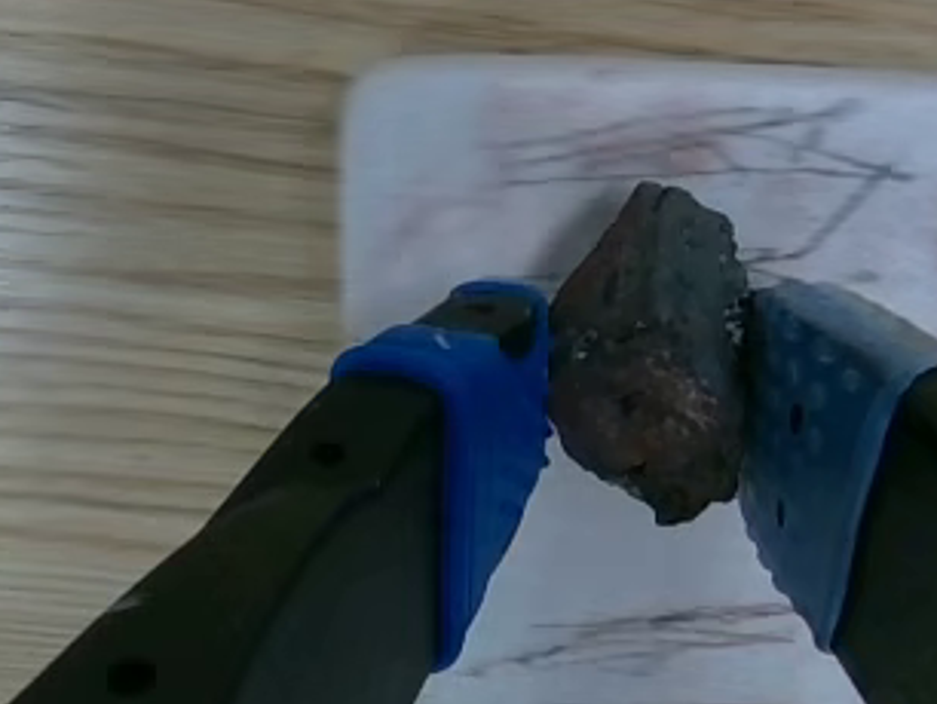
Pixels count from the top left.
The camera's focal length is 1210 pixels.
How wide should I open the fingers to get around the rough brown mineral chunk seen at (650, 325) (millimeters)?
about 20 mm
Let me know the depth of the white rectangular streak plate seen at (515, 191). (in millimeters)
about 116 mm
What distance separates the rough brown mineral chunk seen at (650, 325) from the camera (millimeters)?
about 124 mm
